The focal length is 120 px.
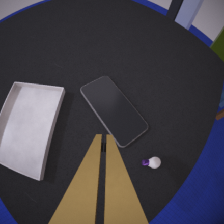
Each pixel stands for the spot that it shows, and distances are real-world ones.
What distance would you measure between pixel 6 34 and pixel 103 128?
2.058 feet

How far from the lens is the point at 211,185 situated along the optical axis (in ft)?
3.046

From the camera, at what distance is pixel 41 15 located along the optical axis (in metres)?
0.433

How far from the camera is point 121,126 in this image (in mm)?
244

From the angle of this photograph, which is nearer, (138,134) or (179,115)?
(138,134)

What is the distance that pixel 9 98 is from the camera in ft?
0.753

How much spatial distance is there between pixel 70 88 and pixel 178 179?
321mm

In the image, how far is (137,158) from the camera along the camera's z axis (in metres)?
0.230

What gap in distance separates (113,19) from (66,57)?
0.318 metres

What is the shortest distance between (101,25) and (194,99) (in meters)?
0.426

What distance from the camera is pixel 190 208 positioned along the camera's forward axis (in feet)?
2.676

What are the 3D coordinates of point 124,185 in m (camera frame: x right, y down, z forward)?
(0.009, 0.052, 0.077)

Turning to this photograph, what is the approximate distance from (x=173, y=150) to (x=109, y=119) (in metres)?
0.159

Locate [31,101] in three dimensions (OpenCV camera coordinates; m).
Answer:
(-0.183, -0.023, 0.242)

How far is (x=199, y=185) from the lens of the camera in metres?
0.921

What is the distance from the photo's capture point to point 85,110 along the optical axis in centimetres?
25.5

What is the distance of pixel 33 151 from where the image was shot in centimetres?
20.1

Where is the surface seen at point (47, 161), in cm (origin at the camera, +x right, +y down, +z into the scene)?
(-12.2, 9.5, 20.2)

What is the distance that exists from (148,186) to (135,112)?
0.158 metres
